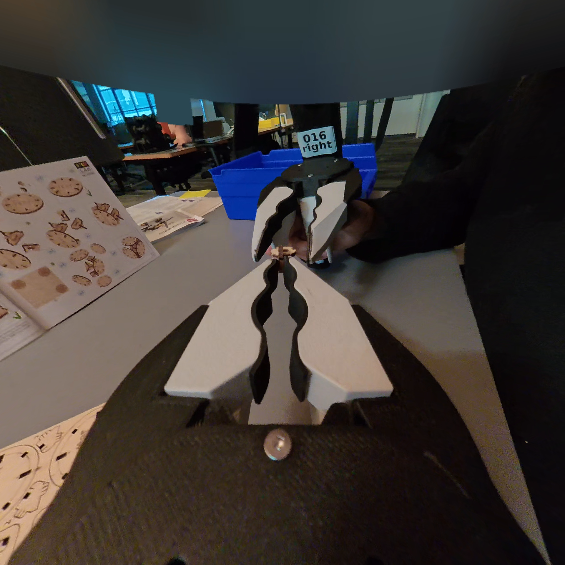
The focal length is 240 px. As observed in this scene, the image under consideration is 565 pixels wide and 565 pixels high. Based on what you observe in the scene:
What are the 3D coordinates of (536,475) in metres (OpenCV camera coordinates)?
(0.146, 0.111, 0.137)

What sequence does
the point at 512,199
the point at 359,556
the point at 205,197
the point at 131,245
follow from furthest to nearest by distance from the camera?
the point at 205,197
the point at 131,245
the point at 512,199
the point at 359,556

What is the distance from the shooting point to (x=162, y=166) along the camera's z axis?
2306 mm

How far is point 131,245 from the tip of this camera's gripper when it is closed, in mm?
330

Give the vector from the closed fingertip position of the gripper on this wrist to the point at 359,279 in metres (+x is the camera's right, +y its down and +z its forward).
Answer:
(0.096, 0.011, 0.144)

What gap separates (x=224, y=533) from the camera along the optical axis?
0.039 meters

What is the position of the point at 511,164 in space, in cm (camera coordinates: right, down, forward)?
(18.6, -9.6, 19.2)

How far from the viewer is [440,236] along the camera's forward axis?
0.314 meters

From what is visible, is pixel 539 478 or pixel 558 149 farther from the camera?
pixel 558 149

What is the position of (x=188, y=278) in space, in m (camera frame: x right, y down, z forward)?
(-0.135, -0.006, 0.343)

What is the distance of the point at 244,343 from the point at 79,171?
1.351 ft

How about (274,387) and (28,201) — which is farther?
(28,201)

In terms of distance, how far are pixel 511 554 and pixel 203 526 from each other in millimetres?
52

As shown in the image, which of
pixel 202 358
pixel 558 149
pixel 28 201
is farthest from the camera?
pixel 28 201

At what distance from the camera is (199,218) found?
1.702ft

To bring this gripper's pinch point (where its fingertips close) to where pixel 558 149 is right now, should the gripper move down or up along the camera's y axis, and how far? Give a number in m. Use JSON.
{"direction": "up", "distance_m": 0.073}

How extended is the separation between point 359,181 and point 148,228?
0.459 m

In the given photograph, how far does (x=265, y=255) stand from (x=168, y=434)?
0.326 m

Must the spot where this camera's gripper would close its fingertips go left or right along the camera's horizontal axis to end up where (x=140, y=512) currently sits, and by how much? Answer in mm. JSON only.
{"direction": "left", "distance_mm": 25}

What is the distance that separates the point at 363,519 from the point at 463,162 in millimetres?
406

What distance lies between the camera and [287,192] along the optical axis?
227 millimetres

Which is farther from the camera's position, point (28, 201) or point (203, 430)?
point (28, 201)

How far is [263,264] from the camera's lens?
122 mm

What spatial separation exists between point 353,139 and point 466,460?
1.777m

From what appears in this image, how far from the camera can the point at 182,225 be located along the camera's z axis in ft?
1.614

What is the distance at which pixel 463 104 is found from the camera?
1.671m

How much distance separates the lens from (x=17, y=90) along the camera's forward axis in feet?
1.009
